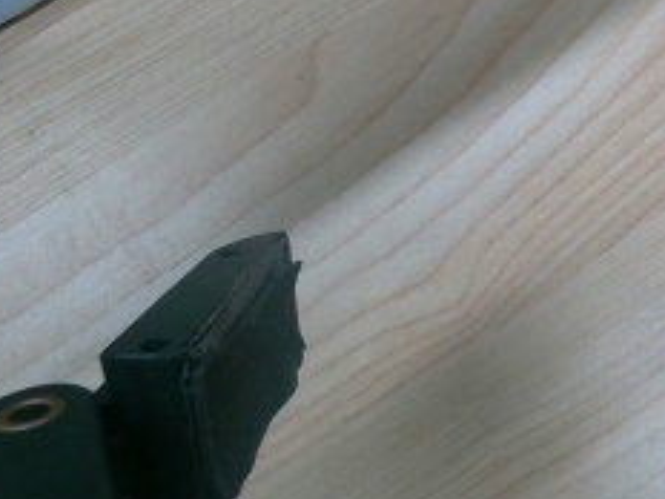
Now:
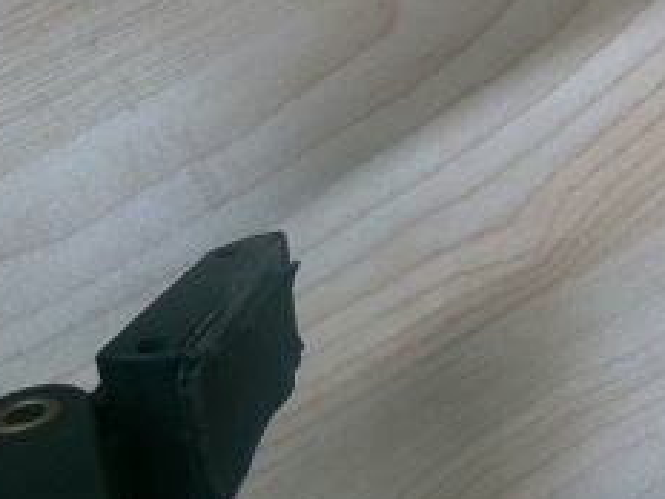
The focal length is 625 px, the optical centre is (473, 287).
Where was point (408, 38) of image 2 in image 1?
[327, 107]
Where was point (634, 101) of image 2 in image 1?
[549, 151]
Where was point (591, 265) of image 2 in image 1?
[513, 314]
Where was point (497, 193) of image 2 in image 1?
[418, 250]
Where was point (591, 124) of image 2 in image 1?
[508, 177]
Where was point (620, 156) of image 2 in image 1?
[537, 206]
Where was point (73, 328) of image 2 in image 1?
hidden
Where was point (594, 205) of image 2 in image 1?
[513, 255]
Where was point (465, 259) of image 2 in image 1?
[389, 316]
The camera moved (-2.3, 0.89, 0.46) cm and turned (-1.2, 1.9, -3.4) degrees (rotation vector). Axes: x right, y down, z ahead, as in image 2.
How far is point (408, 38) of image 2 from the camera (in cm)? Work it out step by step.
In image 1: (327, 107)
Lens distortion: small
With the camera's turn undone = (327, 107) rotated by (1.2, -1.9, 3.4) degrees = (315, 82)
Disparity in x = 315 − 408 = -93 px
Pixels from centre = 315 − 473 = -158 px
Depth = (focal length × move right − pixels from centre × move ahead) / disparity = (625 × (-2.3) − (-158) × 0.46) / (-93) = (-1437.5 − (-72.68)) / (-93) = -1364.82 / (-93) = 14.7 cm
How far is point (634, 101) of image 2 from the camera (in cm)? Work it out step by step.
In image 1: (549, 151)
Lens distortion: small
With the camera's turn undone = (549, 151) rotated by (1.2, -1.9, 3.4) degrees = (537, 142)
Disparity in x = 537 − 634 = -97 px
Pixels from centre = 537 − 473 = 64 px
Depth = (focal length × move right − pixels from centre × move ahead) / disparity = (625 × (-2.3) − 64 × 0.46) / (-97) = (-1437.5 − 29.44) / (-97) = -1466.94 / (-97) = 15.1 cm
